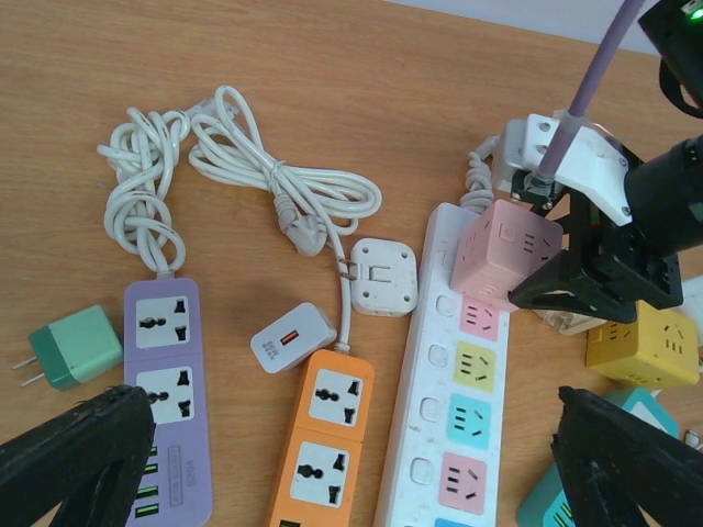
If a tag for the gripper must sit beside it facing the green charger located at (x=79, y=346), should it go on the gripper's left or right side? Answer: Left.
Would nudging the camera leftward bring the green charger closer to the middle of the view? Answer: Yes.
